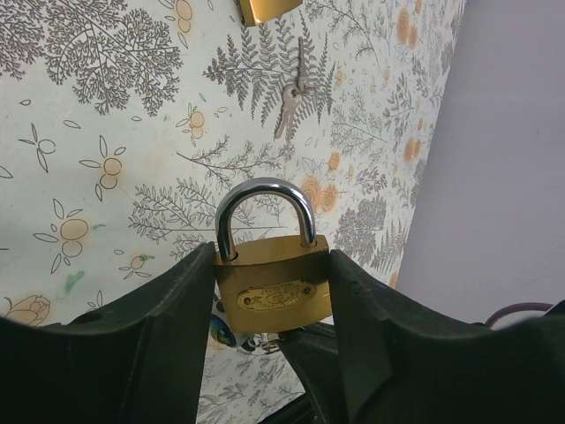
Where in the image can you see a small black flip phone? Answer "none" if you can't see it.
none
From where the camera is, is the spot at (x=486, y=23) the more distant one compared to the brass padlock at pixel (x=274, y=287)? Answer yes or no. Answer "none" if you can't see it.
Yes.
